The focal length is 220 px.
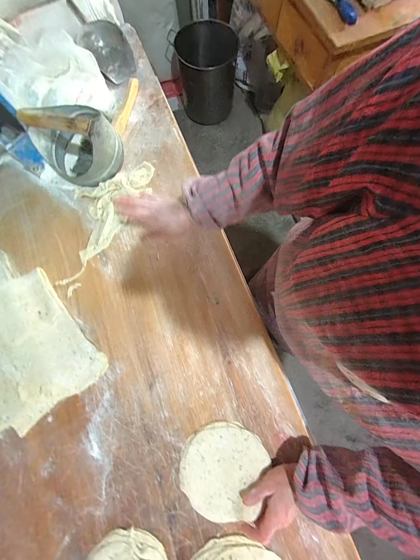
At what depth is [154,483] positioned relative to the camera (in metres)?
0.425

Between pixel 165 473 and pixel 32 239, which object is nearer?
pixel 165 473

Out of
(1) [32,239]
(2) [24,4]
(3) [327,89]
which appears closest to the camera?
(3) [327,89]

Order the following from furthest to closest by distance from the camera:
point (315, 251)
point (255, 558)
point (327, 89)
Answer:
1. point (255, 558)
2. point (327, 89)
3. point (315, 251)

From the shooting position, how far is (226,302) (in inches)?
19.09

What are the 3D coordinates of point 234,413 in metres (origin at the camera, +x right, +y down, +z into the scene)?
(0.050, 0.275, 0.442)

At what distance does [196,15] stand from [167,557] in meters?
2.811

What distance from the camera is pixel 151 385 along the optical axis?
1.507 feet

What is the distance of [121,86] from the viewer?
2.086 feet

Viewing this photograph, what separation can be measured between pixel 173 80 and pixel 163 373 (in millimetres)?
2273

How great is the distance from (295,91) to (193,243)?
4.061 ft

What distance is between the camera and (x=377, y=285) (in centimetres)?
17.2

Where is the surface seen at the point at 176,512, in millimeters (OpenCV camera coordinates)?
(-64, 443, 411)

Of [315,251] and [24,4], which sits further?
[24,4]

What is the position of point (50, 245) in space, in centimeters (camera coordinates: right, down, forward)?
(-39.9, -8.6, 53.9)

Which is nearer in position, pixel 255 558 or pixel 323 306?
pixel 323 306

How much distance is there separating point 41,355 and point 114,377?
159mm

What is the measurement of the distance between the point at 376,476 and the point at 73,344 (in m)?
0.574

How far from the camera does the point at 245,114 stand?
1610 millimetres

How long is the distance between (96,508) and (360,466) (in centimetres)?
48.1

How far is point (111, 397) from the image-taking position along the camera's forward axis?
45.6 centimetres

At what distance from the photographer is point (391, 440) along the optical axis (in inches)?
8.68

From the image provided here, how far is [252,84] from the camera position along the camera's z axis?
1.723 m
